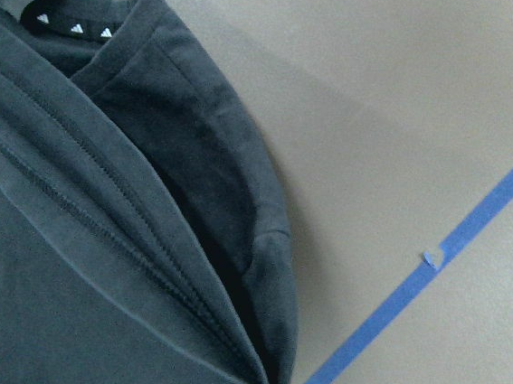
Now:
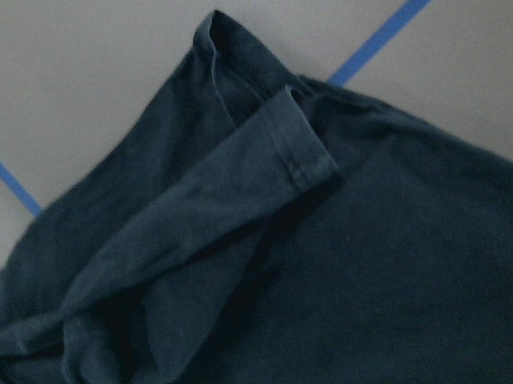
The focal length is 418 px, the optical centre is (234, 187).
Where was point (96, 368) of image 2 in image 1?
out of view
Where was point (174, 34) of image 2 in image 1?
out of view
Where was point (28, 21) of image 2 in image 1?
out of view
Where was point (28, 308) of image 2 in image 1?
out of view
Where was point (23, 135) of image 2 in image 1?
out of view
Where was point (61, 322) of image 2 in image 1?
out of view
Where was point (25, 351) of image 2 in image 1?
out of view
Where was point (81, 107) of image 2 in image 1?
out of view
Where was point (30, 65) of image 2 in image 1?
out of view
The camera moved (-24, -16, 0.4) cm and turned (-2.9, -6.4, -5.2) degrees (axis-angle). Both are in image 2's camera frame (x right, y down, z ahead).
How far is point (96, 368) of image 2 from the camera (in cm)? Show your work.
Match in image 1: out of view, so can't triangulate
Estimated depth ≈ 27.6 cm
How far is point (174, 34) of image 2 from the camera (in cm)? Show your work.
Match in image 1: out of view, so can't triangulate
Estimated depth ≈ 27.5 cm
